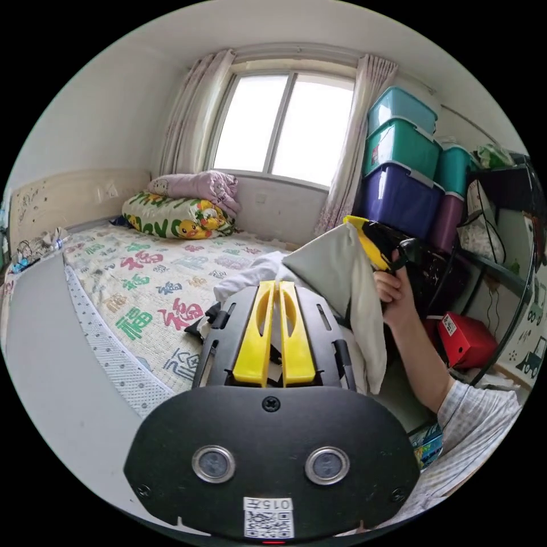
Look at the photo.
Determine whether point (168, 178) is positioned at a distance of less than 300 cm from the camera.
Yes
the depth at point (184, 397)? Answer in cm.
4.5
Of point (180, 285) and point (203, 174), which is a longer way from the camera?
point (203, 174)
